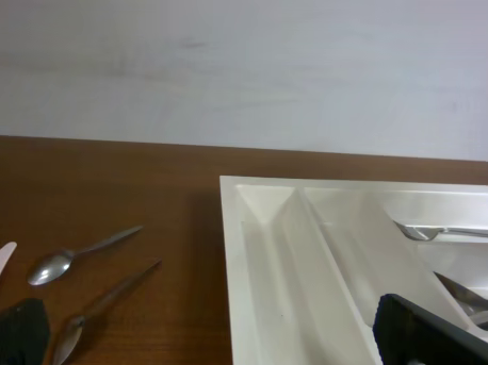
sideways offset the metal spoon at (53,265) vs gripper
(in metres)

0.152 left

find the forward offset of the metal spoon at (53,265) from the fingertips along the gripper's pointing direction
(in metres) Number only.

0.191

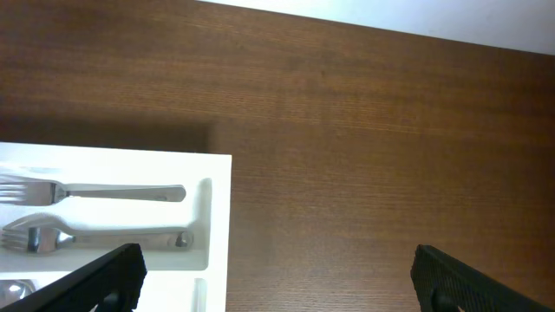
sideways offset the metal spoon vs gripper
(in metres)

0.259 left

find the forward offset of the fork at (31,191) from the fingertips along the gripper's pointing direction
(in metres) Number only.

0.178

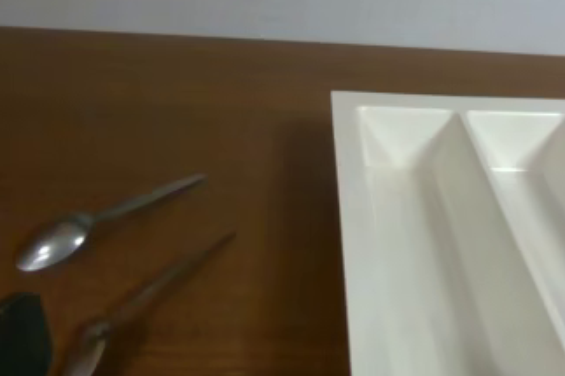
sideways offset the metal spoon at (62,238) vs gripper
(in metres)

0.150 left

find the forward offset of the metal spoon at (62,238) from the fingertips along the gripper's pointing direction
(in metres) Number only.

0.191

